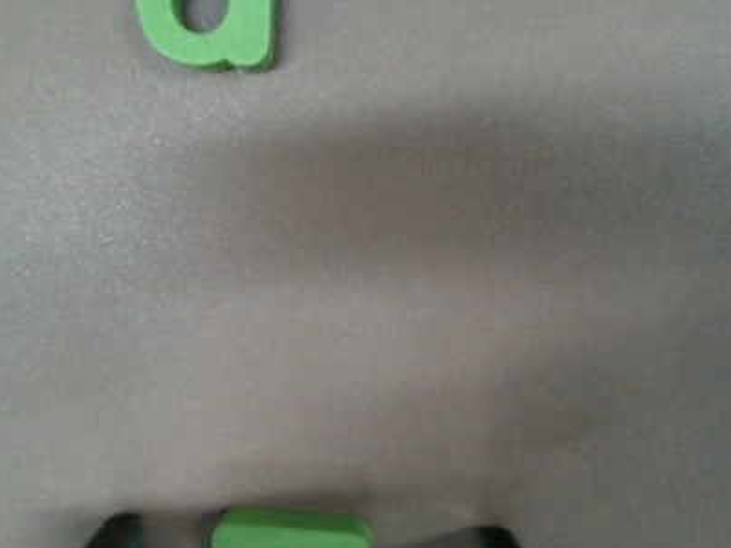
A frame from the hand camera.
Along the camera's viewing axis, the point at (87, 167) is 136 mm out.
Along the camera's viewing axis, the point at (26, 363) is 141 mm out.
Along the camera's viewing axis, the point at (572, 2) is 131 mm out.
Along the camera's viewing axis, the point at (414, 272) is 137 mm out.
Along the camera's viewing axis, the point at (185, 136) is 135 mm out.
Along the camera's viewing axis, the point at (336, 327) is 139 mm out.
